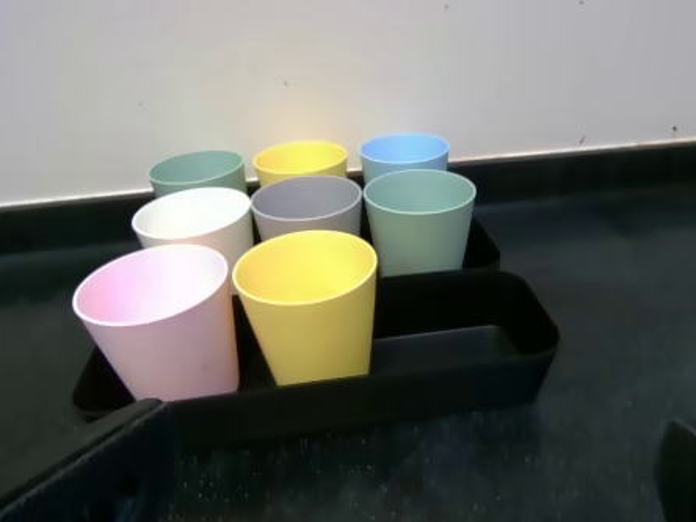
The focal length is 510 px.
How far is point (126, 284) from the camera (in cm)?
26.9
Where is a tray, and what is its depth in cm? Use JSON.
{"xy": [467, 336], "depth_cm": 33.8}
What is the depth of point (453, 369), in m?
0.260
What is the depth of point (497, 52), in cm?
44.4
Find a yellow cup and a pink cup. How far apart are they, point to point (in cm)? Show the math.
Yellow cup: pixel (303, 275), depth ≈ 29.6 cm
Pink cup: pixel (151, 303), depth ≈ 27.9 cm
Difference in the image plane ≈ 8.3 cm
Depth difference = 29.6 − 27.9 = 1.7 cm
Distance = √(difference in the image plane² + depth difference²) = √(8.3² + 1.7²) = 8.5 cm
